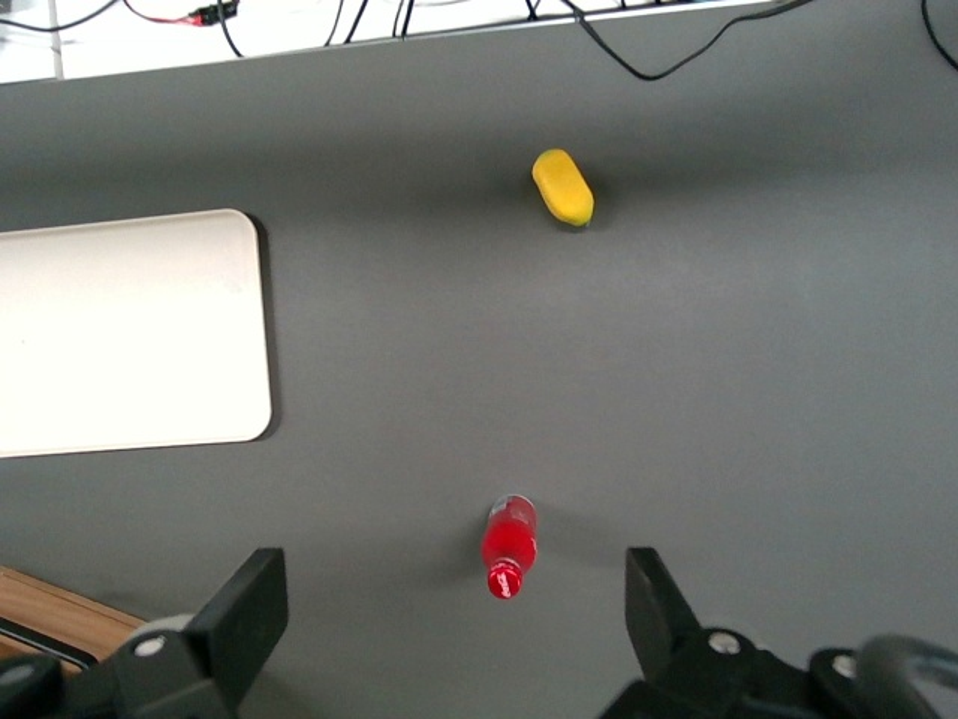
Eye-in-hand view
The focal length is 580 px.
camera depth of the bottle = 54.2 cm
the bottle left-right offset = right by 3.1 cm
